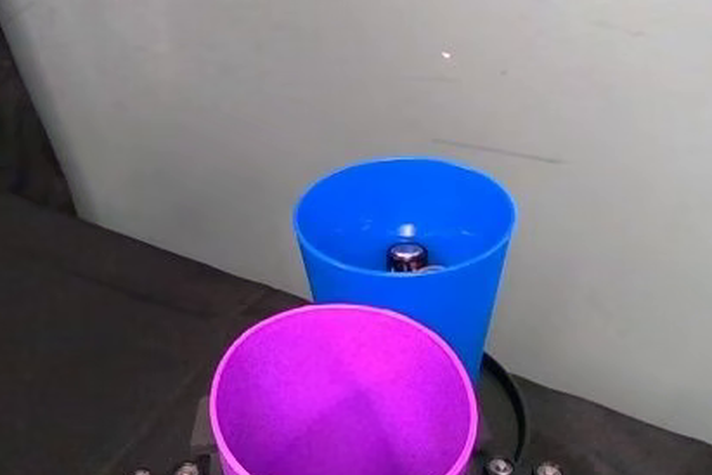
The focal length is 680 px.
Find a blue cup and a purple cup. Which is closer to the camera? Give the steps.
Blue cup: at (446, 207), depth ≈ 22.4 cm
Purple cup: at (345, 409), depth ≈ 14.3 cm
Compare the depths: 14.3 < 22.4
Closer: purple cup
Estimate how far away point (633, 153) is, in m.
0.57
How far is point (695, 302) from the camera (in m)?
0.62
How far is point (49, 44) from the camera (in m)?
0.93
